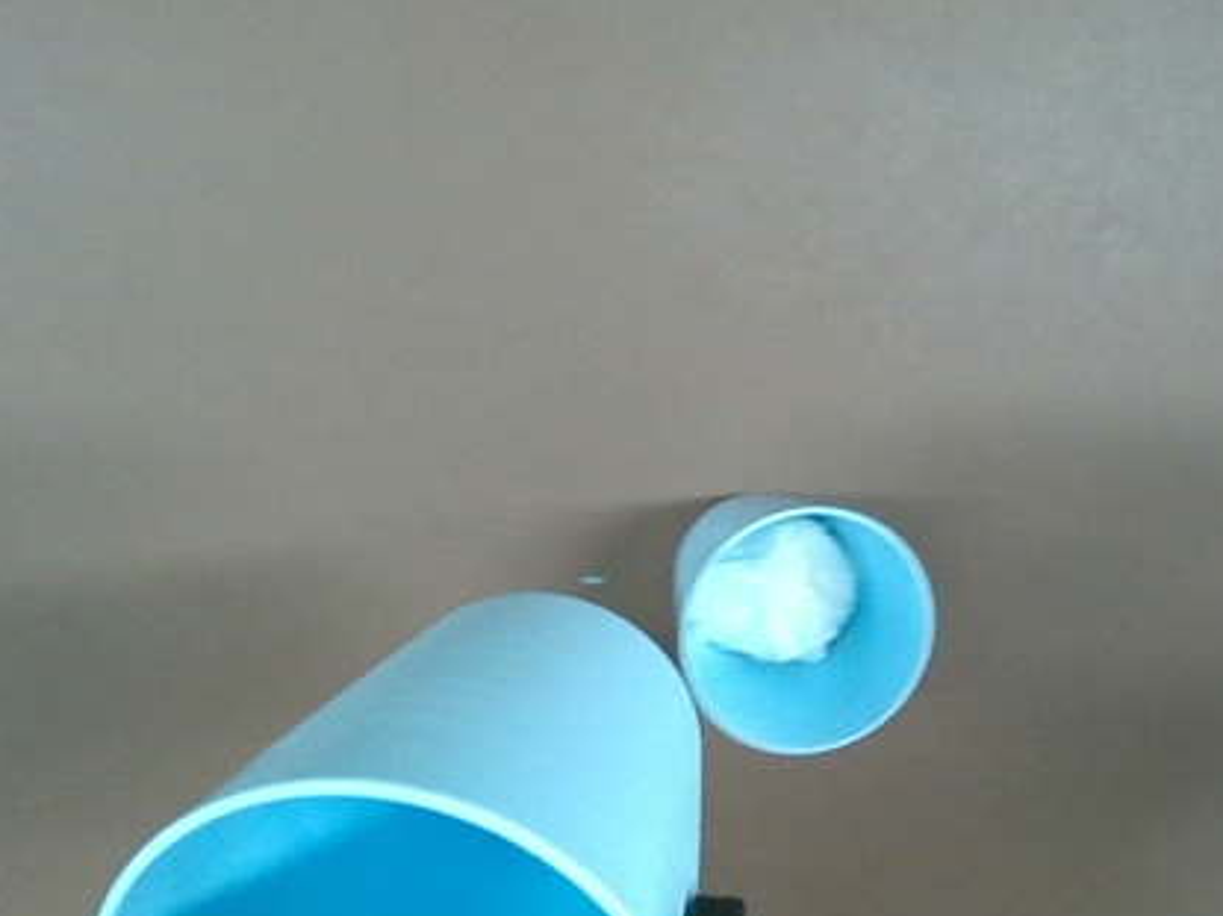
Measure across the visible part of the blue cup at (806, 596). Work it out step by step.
True span ≈ 7.9 cm
Opposite edges: (806, 502), (806, 752)
Span in the image = 752 − 502 = 250 px
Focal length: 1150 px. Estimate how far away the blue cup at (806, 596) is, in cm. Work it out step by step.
Depth = focal length × true span ÷ span in the image = 1150 × 7.9 ÷ 250 = 36.3 cm
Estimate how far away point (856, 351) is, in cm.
40.5
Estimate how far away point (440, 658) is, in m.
0.17
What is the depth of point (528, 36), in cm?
36.0
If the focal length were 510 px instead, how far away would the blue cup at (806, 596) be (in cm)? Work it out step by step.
Depth = focal length × true span ÷ span in the image = 510 × 7.9 ÷ 250 = 16.1 cm
